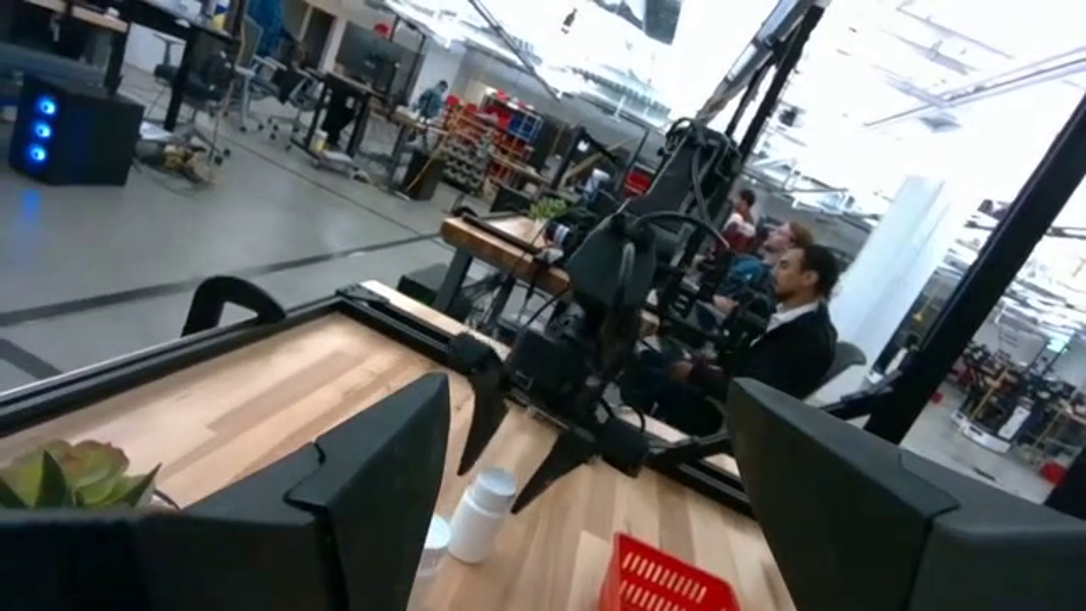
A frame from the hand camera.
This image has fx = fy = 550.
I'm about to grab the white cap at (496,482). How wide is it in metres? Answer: About 0.035m.
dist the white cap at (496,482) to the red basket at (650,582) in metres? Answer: About 0.158m.
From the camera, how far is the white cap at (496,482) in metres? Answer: About 0.441m.
